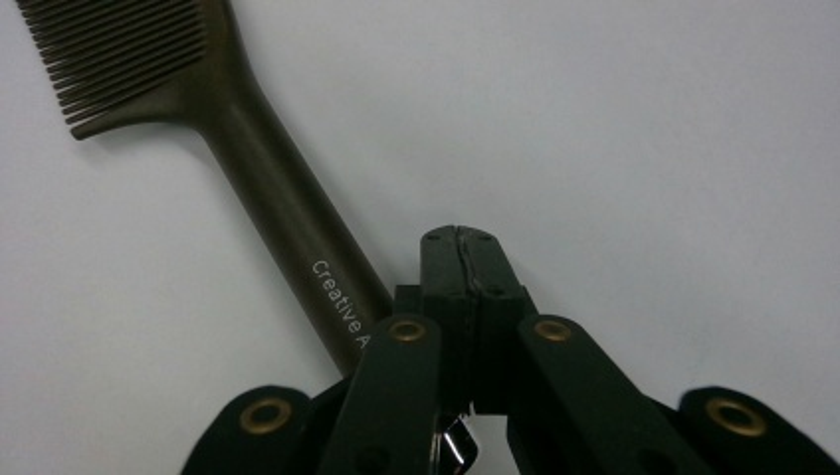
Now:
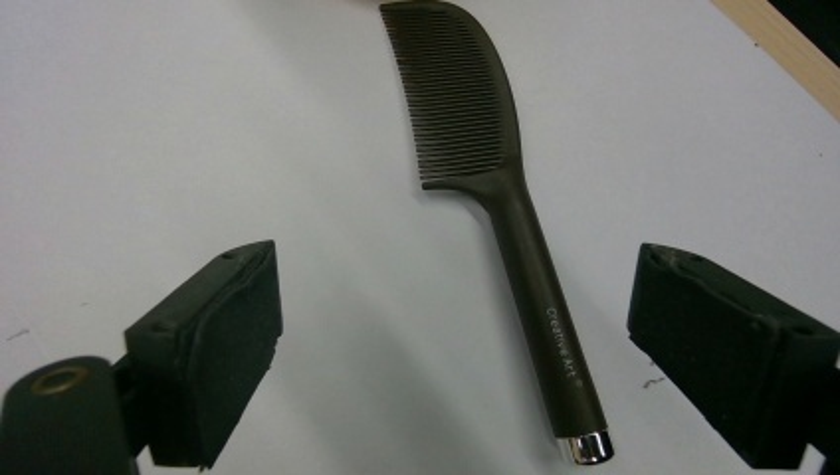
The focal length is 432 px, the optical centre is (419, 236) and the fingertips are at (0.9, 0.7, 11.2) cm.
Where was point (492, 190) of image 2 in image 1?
[190, 103]
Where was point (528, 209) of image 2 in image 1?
[259, 113]
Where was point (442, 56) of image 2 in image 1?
out of view
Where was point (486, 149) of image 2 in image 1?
[174, 41]
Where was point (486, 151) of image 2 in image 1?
[175, 45]
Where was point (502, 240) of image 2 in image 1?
[231, 172]
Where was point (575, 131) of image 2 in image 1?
out of view
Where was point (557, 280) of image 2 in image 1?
[332, 209]
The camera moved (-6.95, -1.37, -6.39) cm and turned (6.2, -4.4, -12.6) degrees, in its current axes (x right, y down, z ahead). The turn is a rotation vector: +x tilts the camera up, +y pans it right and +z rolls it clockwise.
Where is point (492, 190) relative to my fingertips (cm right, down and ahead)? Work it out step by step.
Match in image 1: (190, 103)
Lens distortion: small
Corrected for the turn = (190, 103) rotated by (-6.2, 4.4, 12.6) degrees = (264, 116)
Shift in x = 264 - 492 = -228 px
Pixels from centre = 264 - 419 = -155 px
Depth = (focal length × move right - pixels from centre × move ahead) / shift = (432 × (-6.95) - (-155) × (-6.39)) / (-228) = (-3002.4 - 990.45) / (-228) = -3992.85 / (-228) = 17.5 cm
Right of the camera = (x - centre x) × depth / focal length = (492 - 419) × 17.5 / 432 = 3.0 cm
Down from the camera = (y - centre y) × depth / focal length = (190 - 236) × 17.5 / 432 = -1.9 cm
Offset = (right, down, depth) - fingertips = (3.0, -1.9, 17.5) - (0.9, 0.7, 11.2) = (2.1, -2.6, 6.3) cm
Would closing now pinch that exact spot? no
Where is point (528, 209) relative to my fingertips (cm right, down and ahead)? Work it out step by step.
Match in image 1: (259, 113)
Lens distortion: small
Corrected for the turn = (259, 113) rotated by (-6.2, 4.4, 12.6) degrees = (323, 138)
Shift in x = 323 - 528 = -205 px
Pixels from centre = 323 - 419 = -96 px
Depth = (focal length × move right - pixels from centre × move ahead) / shift = (432 × (-6.95) - (-96) × (-6.39)) / (-205) = (-3002.4 - 613.44) / (-205) = -3615.84 / (-205) = 17.6 cm
Right of the camera = (x - centre x) × depth / focal length = (528 - 419) × 17.6 / 432 = 4.4 cm
Down from the camera = (y - centre y) × depth / focal length = (209 - 236) × 17.6 / 432 = -1.1 cm
Offset = (right, down, depth) - fingertips = (4.4, -1.1, 17.6) - (0.9, 0.7, 11.2) = (3.5, -1.8, 6.4) cm
Would closing now pinch that exact spot? no
